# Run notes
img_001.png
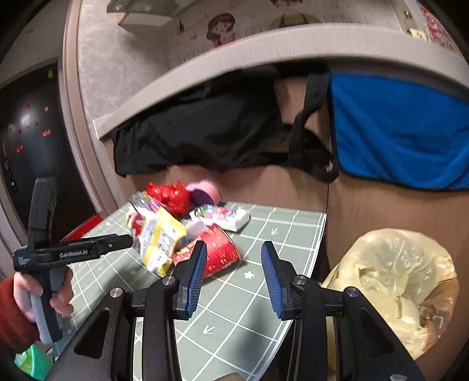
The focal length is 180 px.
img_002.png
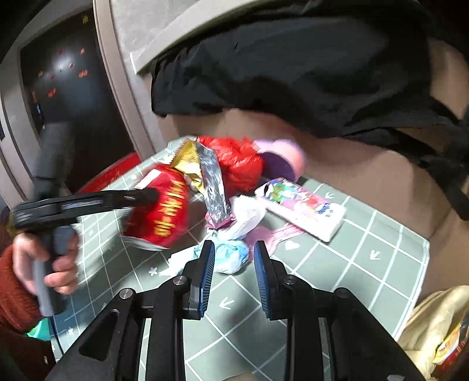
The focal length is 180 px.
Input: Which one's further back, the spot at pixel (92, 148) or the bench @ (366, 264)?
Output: Looking at the spot at pixel (92, 148) and the bench @ (366, 264), the one further back is the spot at pixel (92, 148).
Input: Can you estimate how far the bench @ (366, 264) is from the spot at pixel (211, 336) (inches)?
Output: The distance of the spot at pixel (211, 336) from the bench @ (366, 264) is about 7.2 inches.
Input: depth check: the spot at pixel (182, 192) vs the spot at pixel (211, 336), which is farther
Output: In terms of distance to the camera, between the spot at pixel (182, 192) and the spot at pixel (211, 336) the larger belongs to the spot at pixel (182, 192).
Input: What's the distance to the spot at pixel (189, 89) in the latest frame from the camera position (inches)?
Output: The distance between the lens and the spot at pixel (189, 89) in the latest frame is 13.7 inches.
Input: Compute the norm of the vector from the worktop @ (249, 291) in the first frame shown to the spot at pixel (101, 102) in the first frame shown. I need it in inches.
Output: The worktop @ (249, 291) in the first frame shown and the spot at pixel (101, 102) in the first frame shown are 40.6 inches apart.
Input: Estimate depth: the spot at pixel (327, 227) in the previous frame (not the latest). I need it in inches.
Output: The camera sees the spot at pixel (327, 227) in the previous frame (not the latest) at a depth of 13.0 inches.
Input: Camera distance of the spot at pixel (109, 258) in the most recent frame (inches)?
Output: The scene depth at the spot at pixel (109, 258) in the most recent frame is 9.0 inches.
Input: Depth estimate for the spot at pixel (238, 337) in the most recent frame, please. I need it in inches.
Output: The distance from the camera to the spot at pixel (238, 337) in the most recent frame is 5.3 inches.
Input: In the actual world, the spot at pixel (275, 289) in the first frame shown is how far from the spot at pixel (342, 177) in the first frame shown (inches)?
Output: In the real scene, the spot at pixel (275, 289) in the first frame shown and the spot at pixel (342, 177) in the first frame shown are separated by 10.5 inches, point to point.
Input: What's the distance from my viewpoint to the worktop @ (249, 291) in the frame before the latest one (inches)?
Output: The scene depth at the worktop @ (249, 291) in the frame before the latest one is 8.7 inches.
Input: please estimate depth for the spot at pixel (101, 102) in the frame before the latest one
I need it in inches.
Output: The camera is separated from the spot at pixel (101, 102) in the frame before the latest one by 25.3 inches.
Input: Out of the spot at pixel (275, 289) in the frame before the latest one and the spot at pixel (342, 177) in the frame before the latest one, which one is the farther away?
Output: Between the spot at pixel (342, 177) in the frame before the latest one and the spot at pixel (275, 289) in the frame before the latest one, the one that lies farther from the camera is the spot at pixel (342, 177) in the frame before the latest one.
